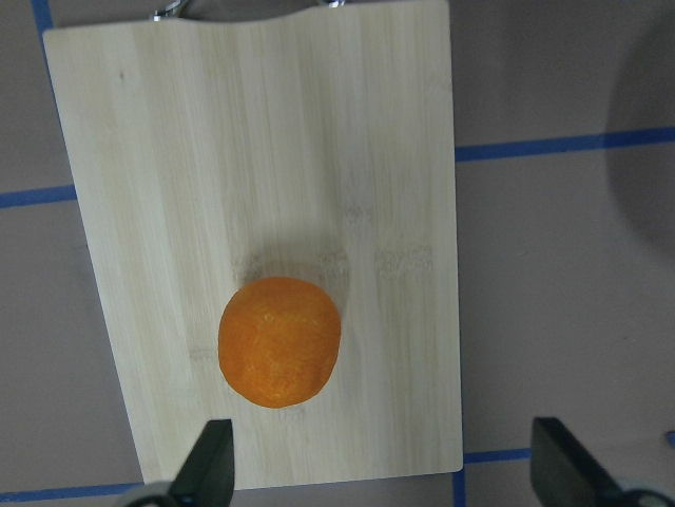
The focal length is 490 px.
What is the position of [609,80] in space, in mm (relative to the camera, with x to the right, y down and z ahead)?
(161, -105, 301)

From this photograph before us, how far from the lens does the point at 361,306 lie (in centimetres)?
33.6

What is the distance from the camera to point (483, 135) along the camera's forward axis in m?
0.310

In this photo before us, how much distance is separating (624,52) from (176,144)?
10.86 inches

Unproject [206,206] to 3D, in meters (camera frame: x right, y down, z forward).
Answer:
(-0.088, -0.029, 0.311)

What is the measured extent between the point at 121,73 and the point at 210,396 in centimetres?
22.3

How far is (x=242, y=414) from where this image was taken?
36.3cm

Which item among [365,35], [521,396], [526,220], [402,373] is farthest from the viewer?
[521,396]

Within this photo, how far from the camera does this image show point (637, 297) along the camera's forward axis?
35.4cm

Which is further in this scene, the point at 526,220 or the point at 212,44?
the point at 526,220

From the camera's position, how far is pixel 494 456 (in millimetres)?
396

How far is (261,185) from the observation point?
307 millimetres

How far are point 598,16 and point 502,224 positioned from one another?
0.441 feet

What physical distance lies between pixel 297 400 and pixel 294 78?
0.188 m

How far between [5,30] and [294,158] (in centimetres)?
18.1

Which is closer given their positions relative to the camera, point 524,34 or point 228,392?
point 524,34

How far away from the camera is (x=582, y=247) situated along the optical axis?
340 millimetres

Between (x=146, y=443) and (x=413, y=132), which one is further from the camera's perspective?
(x=146, y=443)

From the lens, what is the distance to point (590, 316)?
14.10 inches

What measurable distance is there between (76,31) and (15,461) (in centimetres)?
33.4

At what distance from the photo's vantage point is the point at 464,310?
13.81 inches

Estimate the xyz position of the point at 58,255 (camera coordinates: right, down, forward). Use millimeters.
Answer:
(-193, 2, 331)

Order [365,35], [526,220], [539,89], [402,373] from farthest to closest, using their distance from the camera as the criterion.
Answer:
1. [402,373]
2. [526,220]
3. [539,89]
4. [365,35]
